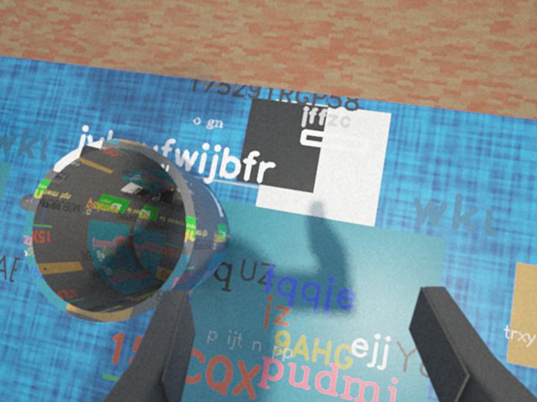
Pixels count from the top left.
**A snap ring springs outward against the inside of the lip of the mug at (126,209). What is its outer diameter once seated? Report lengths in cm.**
8

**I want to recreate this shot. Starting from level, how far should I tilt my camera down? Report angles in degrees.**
79

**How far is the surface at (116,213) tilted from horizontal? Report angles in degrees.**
85

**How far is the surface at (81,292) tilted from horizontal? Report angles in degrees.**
89

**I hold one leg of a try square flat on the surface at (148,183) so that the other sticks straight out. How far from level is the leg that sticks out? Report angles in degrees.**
5

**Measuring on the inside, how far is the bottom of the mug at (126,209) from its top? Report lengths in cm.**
9

